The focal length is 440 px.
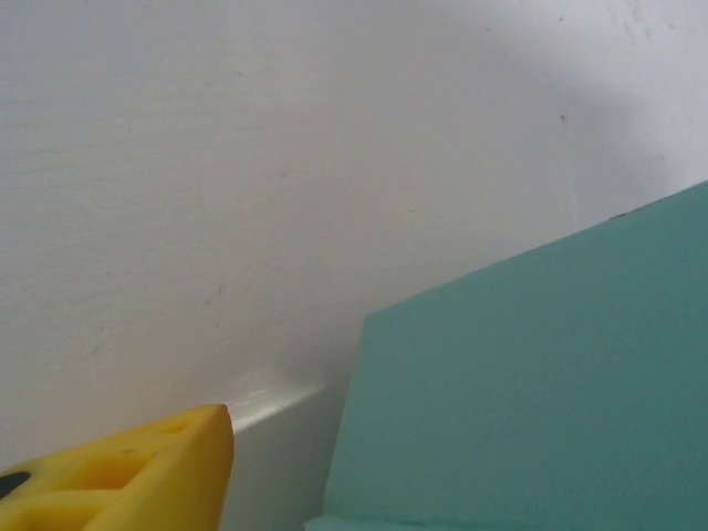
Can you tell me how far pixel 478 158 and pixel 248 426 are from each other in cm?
11.7

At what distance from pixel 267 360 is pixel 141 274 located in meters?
0.037

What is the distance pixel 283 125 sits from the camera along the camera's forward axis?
0.372ft

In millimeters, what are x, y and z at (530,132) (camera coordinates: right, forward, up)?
(73, 175, 54)

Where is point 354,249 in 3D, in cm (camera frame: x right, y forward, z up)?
(0.1, 12.6, 0.5)

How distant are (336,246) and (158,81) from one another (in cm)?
5.9

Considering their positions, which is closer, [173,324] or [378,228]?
[173,324]

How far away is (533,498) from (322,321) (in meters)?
0.075

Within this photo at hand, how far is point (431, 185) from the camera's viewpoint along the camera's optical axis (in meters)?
0.144

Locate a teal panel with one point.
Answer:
(531, 387)

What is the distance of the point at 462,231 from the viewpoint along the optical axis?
152mm

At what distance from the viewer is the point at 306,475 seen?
0.117 metres

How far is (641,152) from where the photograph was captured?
9.09 inches

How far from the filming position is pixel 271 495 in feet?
0.363

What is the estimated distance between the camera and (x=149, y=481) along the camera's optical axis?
0.061 metres

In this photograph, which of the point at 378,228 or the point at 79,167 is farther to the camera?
the point at 378,228

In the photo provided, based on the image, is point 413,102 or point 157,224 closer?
point 157,224

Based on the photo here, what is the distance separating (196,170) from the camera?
10.1 centimetres
